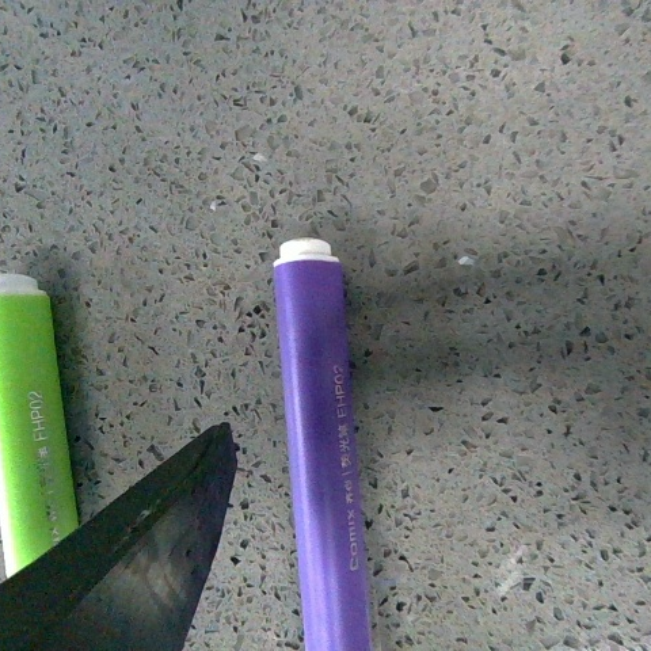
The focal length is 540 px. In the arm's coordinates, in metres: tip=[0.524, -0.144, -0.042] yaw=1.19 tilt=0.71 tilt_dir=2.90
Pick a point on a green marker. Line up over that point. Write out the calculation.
Green marker: pixel (11, 311)
Going straight down, the gripper lands at: (444, 444)
Error right in the image ≈ -0.101 m
Error up in the image ≈ 0.029 m
Image right, in the arm's axes = (cos(yaw), sin(yaw)) = (cos(1.19), sin(1.19)) = (0.372, 0.928)
Image up, in the arm's axes = (-sin(yaw), cos(yaw)) = (-0.928, 0.372)
Move = error right × image right + error up × image up = -0.101 × (0.372, 0.928) + 0.029 × (-0.928, 0.372) = (-0.064, -0.083) m
New position = tip + move = (0.524, -0.144) + (-0.064, -0.083) = (0.460, -0.227) m
Length of the move = √((-0.064)² + (-0.083)²) = 0.105 m
Lined up before the move (within 0.02 m)? 0.105 ≥ 0.02, so no
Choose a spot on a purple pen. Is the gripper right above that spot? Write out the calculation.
Purple pen: pixel (309, 290)
Going straight down, the gripper lands at: (444, 444)
Error right in the image ≈ -0.029 m
Error up in the image ≈ 0.032 m
Image right, in the arm's axes = (cos(yaw), sin(yaw)) = (cos(1.19), sin(1.19)) = (0.372, 0.928)
Image up, in the arm's axes = (-sin(yaw), cos(yaw)) = (-0.928, 0.372)
Move = error right × image right + error up × image up = -0.029 × (0.372, 0.928) + 0.032 × (-0.928, 0.372) = (-0.040, -0.015) m
New position = tip + move = (0.524, -0.144) + (-0.040, -0.015) = (0.484, -0.159) m
Length of the move = √((-0.040)² + (-0.015)²) = 0.043 m
Lined up (within 0.02 m)? 0.043 ≥ 0.02, so no
